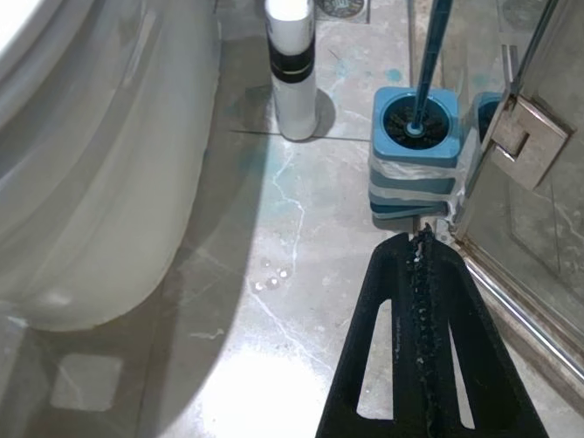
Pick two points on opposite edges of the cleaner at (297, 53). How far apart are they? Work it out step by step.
Real span ≈ 5.6 cm
Edges: (269, 55), (315, 52)
Span in the image = √((315 − 269)² + (55 − 52)²) = 46 px
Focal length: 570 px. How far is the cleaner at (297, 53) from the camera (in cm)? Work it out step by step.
Depth = focal length × real span / span in the image = 570 × 5.6 / 46 = 69.4 cm
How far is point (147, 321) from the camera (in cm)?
72.1
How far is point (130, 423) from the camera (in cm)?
67.3
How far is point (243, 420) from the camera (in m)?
0.681
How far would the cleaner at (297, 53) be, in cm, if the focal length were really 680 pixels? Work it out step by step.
Depth = focal length × real span / span in the image = 680 × 5.6 / 46 = 82.8 cm
